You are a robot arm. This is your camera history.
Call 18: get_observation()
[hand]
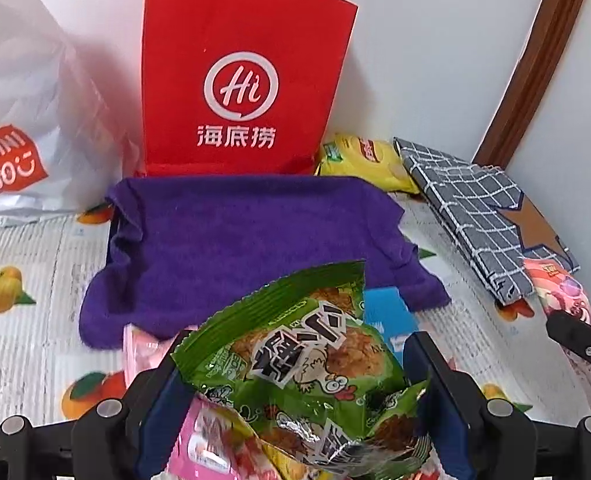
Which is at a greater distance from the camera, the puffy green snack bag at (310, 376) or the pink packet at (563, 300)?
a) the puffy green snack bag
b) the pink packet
b
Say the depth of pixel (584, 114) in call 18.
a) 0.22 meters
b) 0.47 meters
b
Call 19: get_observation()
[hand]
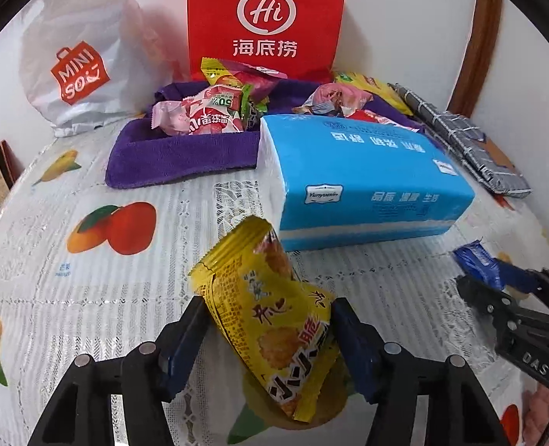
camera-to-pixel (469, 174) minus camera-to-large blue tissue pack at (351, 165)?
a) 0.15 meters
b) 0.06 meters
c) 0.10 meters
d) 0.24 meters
a
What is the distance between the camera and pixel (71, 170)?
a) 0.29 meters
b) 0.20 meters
b
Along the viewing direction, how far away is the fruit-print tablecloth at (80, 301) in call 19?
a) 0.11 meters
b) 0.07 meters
a
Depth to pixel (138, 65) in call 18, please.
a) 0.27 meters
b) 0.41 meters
b
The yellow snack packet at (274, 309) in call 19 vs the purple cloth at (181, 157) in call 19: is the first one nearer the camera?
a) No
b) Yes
b
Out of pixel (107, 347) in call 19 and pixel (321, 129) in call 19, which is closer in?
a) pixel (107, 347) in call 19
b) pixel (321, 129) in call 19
a
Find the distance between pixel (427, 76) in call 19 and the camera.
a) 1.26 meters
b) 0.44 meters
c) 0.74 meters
b
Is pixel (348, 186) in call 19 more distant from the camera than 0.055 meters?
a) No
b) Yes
b
